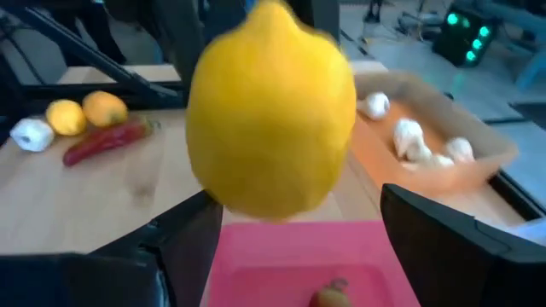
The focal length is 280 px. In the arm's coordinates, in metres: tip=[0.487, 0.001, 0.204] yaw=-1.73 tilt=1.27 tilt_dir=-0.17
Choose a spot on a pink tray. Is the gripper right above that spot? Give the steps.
Pink tray: at (277, 260)
Going straight down, the gripper lands at: (299, 199)
Gap right in the image ~ 0.003 m
Gap up in the image ~ 0.086 m (measured parallel to the ground, though from here the point appears below the landing spot)
Image right, in the arm's axes = (cos(yaw), sin(yaw)) = (cos(-1.73), sin(-1.73)) = (-0.159, -0.987)
Image up, in the arm's axes = (-sin(yaw), cos(yaw)) = (0.987, -0.159)
Move = gap right * image right + gap up * image up = 0.003 * (-0.159, -0.987) + 0.086 * (0.987, -0.159) = (0.084, -0.017) m
Target = tip + move = (0.487, 0.001) + (0.084, -0.017) = (0.571, -0.016) m
Distance to move = sqrt(0.084**2 + (-0.017)**2) = 0.086 m
Lined up (within 0.02 m)? 0.086 >= 0.02, so no
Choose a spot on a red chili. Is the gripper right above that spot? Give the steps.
Red chili: at (111, 137)
Going straight down, the gripper lands at: (299, 199)
Gap right in the image ~ -0.241 m
Gap up in the image ~ 0.260 m
Image right, in the arm's axes = (cos(yaw), sin(yaw)) = (cos(-1.73), sin(-1.73)) = (-0.159, -0.987)
Image up, in the arm's axes = (-sin(yaw), cos(yaw)) = (0.987, -0.159)
Move = gap right * image right + gap up * image up = -0.241 * (-0.159, -0.987) + 0.260 * (0.987, -0.159) = (0.295, 0.197) m
Target = tip + move = (0.487, 0.001) + (0.295, 0.197) = (0.782, 0.198) m
Distance to move = sqrt(0.295**2 + 0.197**2) = 0.355 m
Lined up (within 0.02 m)? 0.355 >= 0.02, so no
